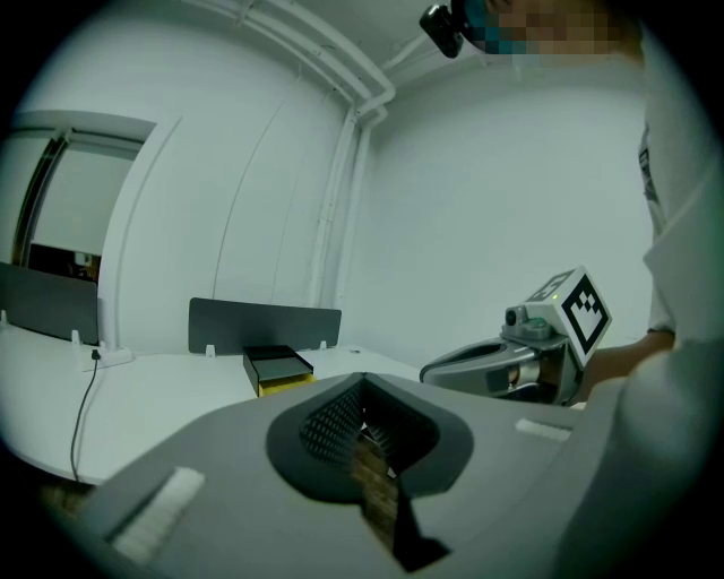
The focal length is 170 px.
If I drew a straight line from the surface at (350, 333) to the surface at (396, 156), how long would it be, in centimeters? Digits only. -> 158.8
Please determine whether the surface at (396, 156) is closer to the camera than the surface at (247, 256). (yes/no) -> No
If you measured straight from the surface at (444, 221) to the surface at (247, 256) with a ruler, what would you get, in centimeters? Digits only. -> 115.8
